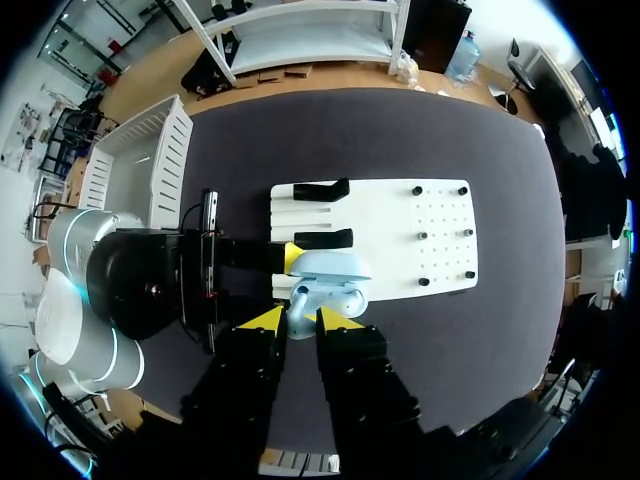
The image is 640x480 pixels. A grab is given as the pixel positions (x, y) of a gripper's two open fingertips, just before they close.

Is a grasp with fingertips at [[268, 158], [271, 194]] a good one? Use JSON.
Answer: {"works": false, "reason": "misses"}

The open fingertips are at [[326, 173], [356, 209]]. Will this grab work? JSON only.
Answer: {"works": true}

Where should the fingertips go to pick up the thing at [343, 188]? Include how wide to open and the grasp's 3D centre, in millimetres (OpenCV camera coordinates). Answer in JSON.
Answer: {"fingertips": [[320, 179], [323, 211]], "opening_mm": 42, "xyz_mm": [18, -49, 266]}

